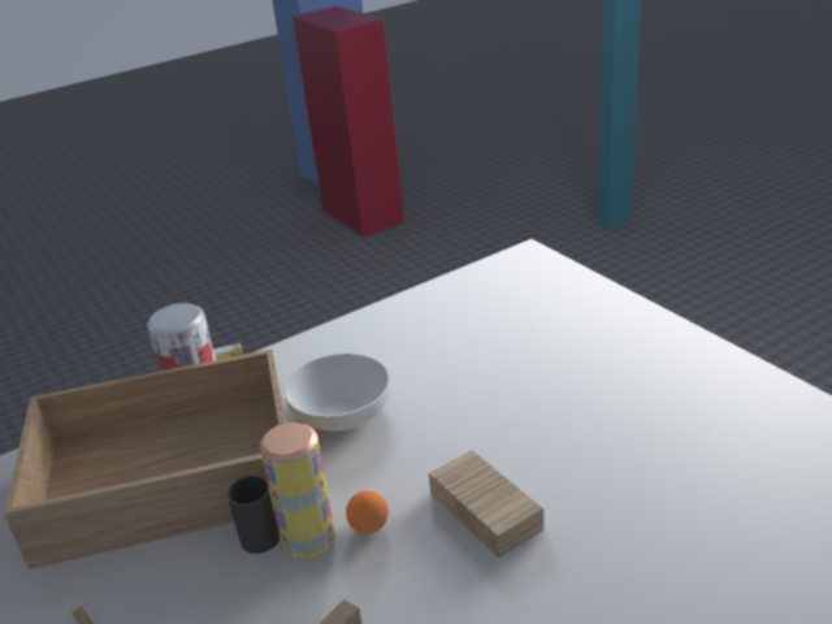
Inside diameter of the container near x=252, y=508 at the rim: 4 cm
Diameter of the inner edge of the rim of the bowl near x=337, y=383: 12 cm
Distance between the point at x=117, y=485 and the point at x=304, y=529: 19 cm
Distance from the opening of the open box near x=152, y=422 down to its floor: 7 cm
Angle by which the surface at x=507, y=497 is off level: 0 deg
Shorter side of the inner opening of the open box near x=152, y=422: 18 cm
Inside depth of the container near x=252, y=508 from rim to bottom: 6 cm
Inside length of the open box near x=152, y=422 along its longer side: 26 cm
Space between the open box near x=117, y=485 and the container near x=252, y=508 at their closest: 1 cm
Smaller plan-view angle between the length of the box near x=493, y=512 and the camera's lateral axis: 56 deg
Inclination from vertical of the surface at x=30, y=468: 0 deg
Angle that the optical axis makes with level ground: 31 deg
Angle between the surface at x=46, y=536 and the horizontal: 90 deg
